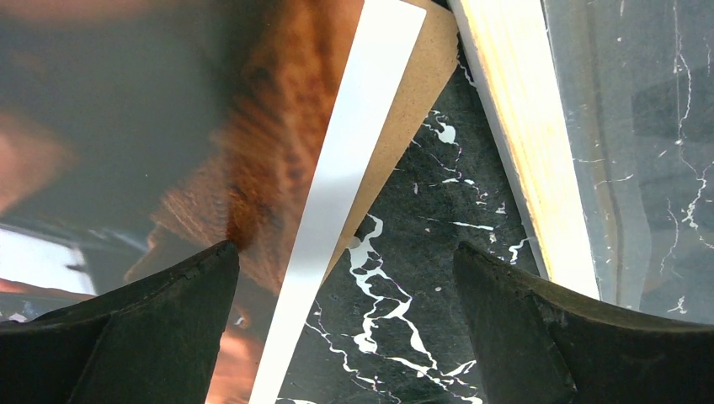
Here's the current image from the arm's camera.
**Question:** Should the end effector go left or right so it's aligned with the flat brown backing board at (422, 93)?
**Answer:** right

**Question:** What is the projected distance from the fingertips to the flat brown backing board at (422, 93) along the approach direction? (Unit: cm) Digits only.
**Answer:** 1.4

